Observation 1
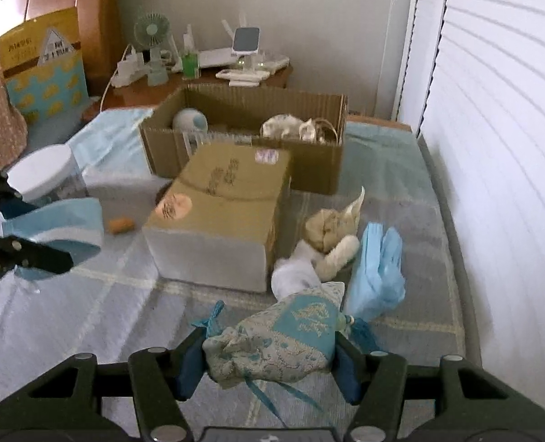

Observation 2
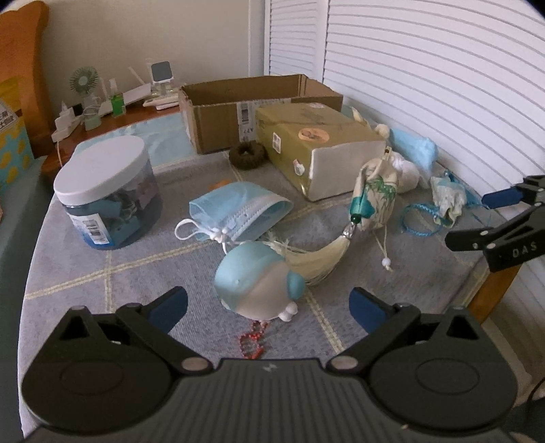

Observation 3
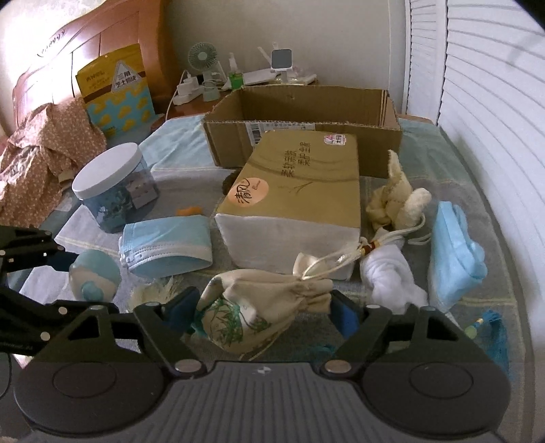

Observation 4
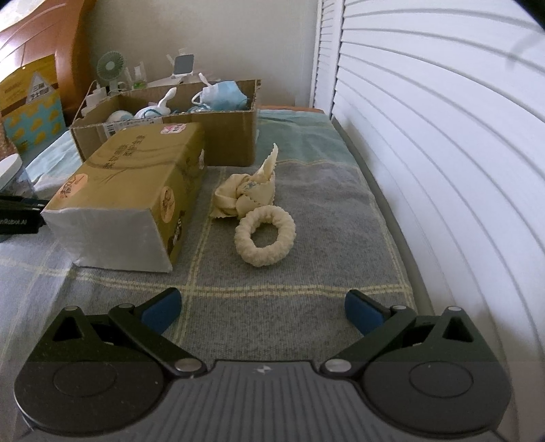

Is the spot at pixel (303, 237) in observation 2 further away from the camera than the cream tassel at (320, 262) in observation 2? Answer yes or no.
Yes
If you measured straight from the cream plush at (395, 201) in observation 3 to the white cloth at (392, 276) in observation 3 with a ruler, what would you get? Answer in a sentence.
I get 8.0 cm.
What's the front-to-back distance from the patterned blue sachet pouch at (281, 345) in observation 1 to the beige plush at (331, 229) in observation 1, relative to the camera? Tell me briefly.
Something like 17.4 cm.
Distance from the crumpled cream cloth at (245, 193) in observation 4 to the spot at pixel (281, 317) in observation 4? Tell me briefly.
Around 9.4 cm, point to point.
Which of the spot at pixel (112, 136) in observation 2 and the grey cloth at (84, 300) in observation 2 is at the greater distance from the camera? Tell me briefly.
Probably the spot at pixel (112, 136) in observation 2.
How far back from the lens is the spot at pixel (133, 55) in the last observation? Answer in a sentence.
The camera is 71.3 cm from the spot at pixel (133, 55) in the last observation.
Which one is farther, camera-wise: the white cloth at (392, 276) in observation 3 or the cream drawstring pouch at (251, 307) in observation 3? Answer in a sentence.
The farther one is the white cloth.
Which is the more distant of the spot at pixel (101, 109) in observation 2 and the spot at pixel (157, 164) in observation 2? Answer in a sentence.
The spot at pixel (101, 109) in observation 2 is further away.
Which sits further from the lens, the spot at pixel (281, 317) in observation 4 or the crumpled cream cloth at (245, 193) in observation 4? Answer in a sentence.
The crumpled cream cloth at (245, 193) in observation 4 is deeper.
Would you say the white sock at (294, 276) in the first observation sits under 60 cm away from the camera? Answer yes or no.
Yes
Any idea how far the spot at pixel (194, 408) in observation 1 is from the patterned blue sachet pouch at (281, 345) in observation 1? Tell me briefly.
Around 12.6 cm.
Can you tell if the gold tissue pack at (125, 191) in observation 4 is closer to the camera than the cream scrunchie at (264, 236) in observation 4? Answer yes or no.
Yes
